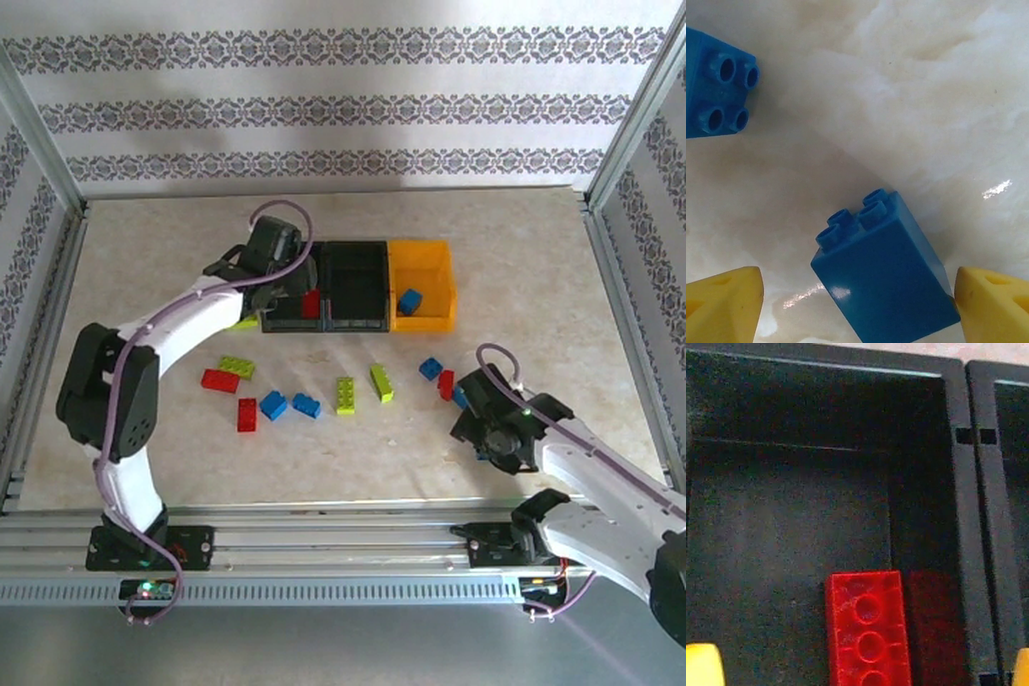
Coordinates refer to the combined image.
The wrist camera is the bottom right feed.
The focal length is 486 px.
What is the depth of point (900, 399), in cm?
20.6
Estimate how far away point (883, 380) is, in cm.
19.2
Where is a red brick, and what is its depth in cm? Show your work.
Location: (872, 667)
Opposite edges: (830, 653), (908, 647)
Apparent size = sqrt((908 - 830)^2 + (653 - 647)^2) = 78 px
Actual size ≈ 3.3 cm
Distance = focal length * actual size / apparent size = 486 * 3.3 / 78 = 20.6 cm
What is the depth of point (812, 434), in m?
0.24
